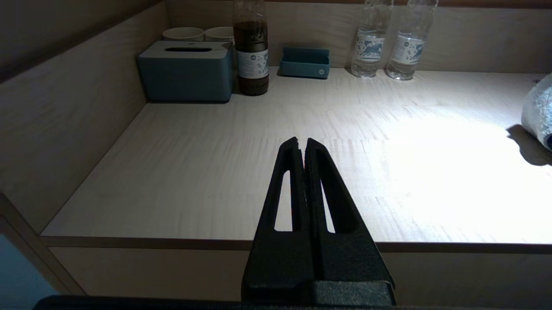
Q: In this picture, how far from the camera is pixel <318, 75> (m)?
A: Roughly 0.661 meters.
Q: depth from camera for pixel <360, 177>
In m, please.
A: Looks like 0.393 meters.
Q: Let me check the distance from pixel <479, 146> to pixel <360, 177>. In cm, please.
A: The distance is about 23.3 centimeters.
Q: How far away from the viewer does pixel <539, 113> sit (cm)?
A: 44.6 centimeters, roughly.
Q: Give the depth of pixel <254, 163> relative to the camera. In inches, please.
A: It's about 16.2 inches away.
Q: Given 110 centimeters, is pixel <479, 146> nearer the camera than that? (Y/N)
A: Y
